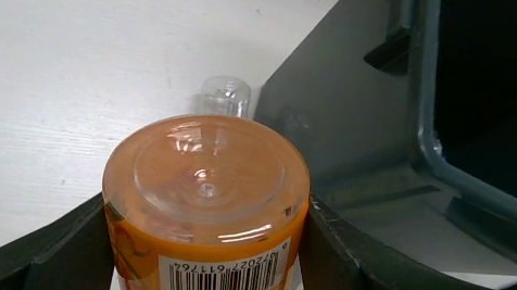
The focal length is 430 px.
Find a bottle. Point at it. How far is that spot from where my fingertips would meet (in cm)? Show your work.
Where the fingertips would meet: pixel (207, 202), depth ≈ 14.9 cm
Bottle: pixel (205, 192), depth ≈ 12.0 cm
Forward = object depth - fingertip depth = 12.0 - 14.9 = -2.9 cm
Right of the fingertips ≈ 0.0 cm
Down from the fingertips ≈ -0.6 cm
Distance = √(forward² + right² + down²) = √((-2.9)² + 0.0² + (-0.6)²) = 3.0 cm
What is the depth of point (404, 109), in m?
0.26
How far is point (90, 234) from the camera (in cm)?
11.5
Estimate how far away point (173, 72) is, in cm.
57.0
